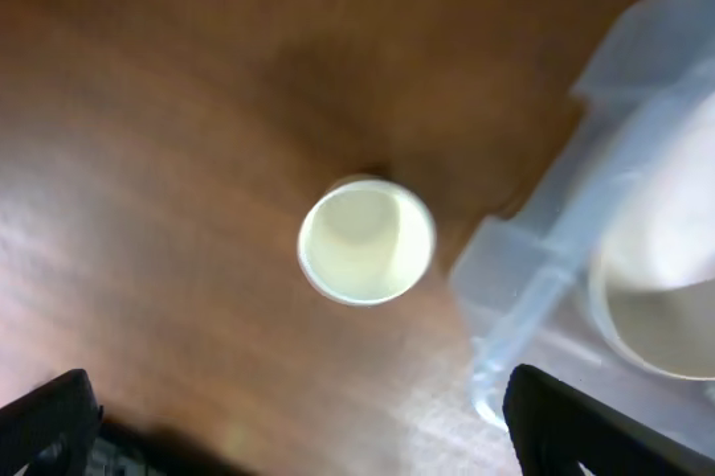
Would the gripper have to move left or right to meet the cream cup? -> right
camera to the cream cup distance pls
Measure in centimeters. Leave out the unit. -> 33.0
